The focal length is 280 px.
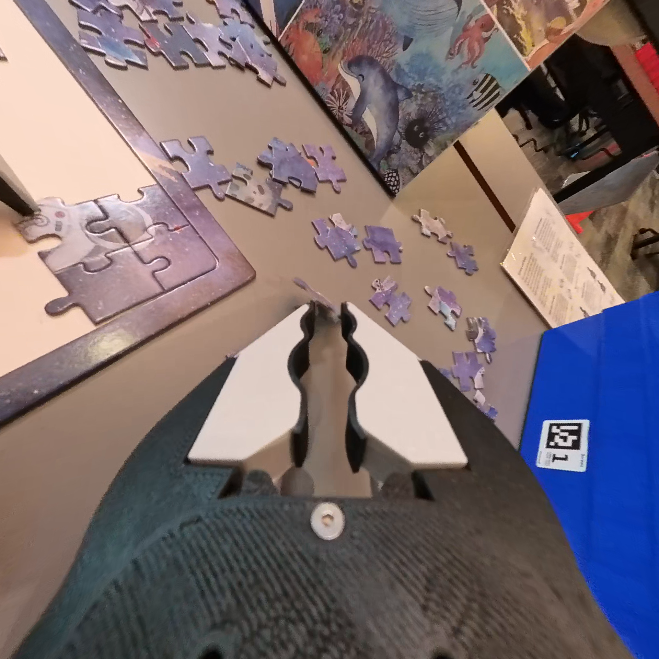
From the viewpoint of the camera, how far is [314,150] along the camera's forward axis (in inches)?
8.41

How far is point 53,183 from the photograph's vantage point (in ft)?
0.42

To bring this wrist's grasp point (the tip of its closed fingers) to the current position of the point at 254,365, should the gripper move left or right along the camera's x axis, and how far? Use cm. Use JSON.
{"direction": "left", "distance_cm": 2.5}

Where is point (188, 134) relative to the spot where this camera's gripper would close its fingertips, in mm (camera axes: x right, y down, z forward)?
(-86, -104, 16)

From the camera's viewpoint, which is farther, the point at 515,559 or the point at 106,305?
the point at 106,305

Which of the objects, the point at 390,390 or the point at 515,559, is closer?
the point at 515,559

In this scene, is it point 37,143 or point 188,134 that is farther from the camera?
point 188,134

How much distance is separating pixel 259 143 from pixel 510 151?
15.46 inches

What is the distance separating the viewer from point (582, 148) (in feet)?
9.08

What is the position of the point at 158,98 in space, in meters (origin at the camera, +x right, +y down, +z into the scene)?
(-0.102, -0.138, 0.165)

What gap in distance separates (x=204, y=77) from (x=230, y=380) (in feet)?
0.71

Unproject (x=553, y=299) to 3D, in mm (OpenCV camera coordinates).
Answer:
(264, -35, 326)

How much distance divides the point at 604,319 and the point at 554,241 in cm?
18.5

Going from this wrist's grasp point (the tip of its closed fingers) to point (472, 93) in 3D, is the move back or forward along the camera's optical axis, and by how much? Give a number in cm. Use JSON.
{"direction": "forward", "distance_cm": 4.7}

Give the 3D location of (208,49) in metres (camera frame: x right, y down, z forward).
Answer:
(-0.084, -0.194, 0.192)

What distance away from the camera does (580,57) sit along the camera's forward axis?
3.871ft

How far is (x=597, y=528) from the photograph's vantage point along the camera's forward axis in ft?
0.51

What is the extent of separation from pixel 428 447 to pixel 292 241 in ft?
0.50

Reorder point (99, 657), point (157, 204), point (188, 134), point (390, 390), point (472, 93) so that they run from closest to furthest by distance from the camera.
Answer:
point (99, 657)
point (390, 390)
point (157, 204)
point (188, 134)
point (472, 93)

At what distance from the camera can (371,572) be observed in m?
0.04

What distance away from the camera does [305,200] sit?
0.20 m

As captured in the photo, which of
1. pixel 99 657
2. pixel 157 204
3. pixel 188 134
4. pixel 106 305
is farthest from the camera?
pixel 188 134

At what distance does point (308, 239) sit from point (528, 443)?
23.5cm

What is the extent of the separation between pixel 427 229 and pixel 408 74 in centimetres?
11.3

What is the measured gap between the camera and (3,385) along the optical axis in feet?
0.34

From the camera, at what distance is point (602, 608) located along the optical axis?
0.13 meters

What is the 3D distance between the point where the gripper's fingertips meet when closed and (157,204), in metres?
0.11
